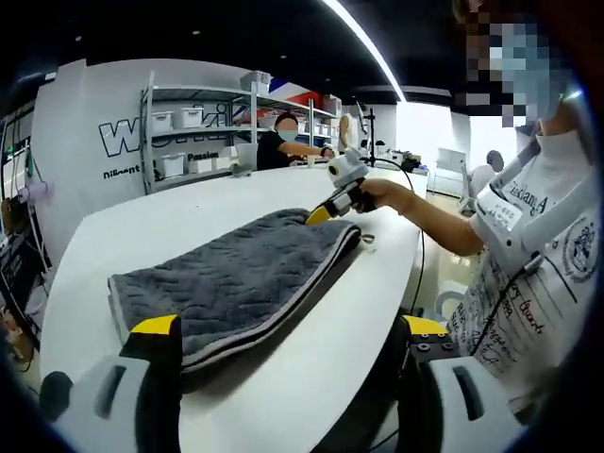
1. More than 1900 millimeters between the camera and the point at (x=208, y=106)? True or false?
true
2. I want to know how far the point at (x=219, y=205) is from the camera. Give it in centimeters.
I'd say 57.8 centimeters.
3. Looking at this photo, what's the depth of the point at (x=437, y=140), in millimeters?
That's 4160 millimeters.
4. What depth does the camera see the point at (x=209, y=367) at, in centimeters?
Close to 12.5 centimeters.
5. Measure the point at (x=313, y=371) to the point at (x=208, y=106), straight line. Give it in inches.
Roughly 136.3 inches.
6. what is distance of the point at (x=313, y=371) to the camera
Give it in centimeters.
Around 13.0 centimeters.
